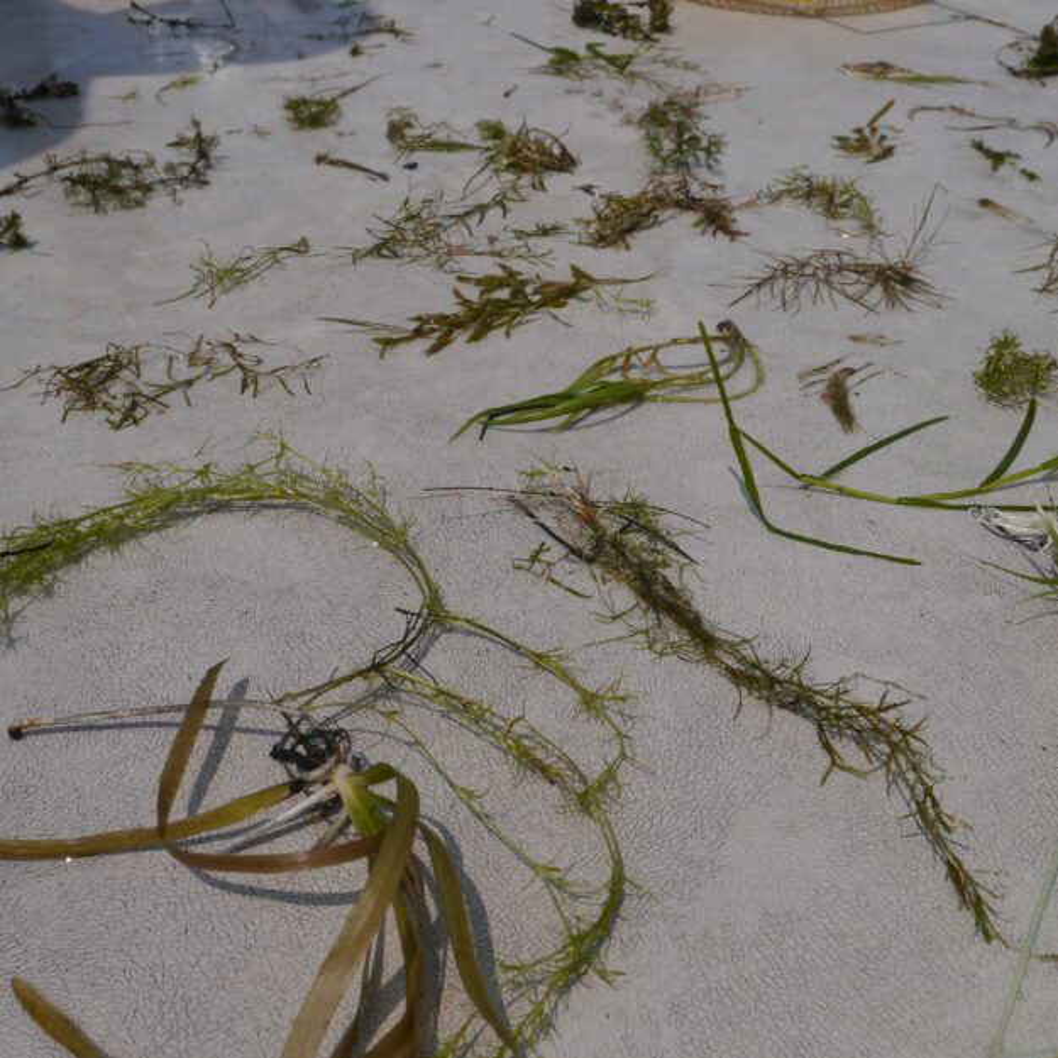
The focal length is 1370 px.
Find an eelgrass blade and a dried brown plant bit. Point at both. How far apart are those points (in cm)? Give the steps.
Eelgrass blade: at (754, 481), depth: about 63.5 cm
Dried brown plant bit: at (752, 676), depth: about 57.0 cm
Difference across the image: about 8.4 cm
Depth difference = 63.5 - 57.0 = 6.5 cm
Distance = sqrt(difference across the image^2 + depth difference^2) = sqrt(8.4^2 + 6.5^2) = 10.6 cm
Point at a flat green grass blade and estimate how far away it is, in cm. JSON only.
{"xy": [1014, 446], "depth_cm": 61.1}
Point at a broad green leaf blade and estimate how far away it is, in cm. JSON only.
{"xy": [464, 938], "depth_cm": 46.9}
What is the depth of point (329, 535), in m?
0.625
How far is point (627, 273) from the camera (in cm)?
78.7
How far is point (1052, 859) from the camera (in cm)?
52.2
